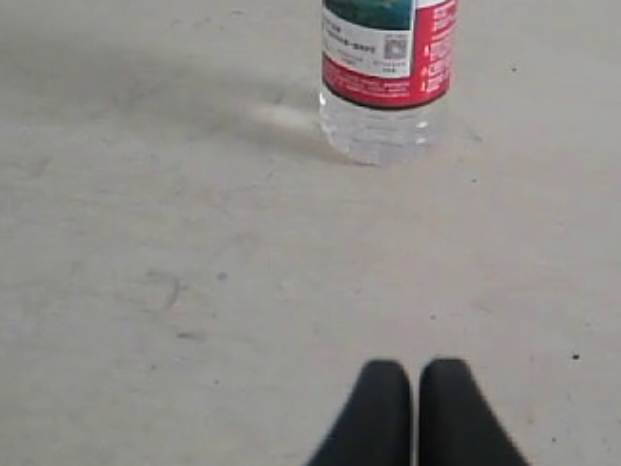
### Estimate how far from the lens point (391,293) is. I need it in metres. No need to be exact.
0.39 m

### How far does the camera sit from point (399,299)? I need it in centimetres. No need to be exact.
39 cm

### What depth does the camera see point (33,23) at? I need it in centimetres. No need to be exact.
58 cm

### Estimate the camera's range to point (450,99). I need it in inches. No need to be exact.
20 in

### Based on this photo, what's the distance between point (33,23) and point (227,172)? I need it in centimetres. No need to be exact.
20 cm

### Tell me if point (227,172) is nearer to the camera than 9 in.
no

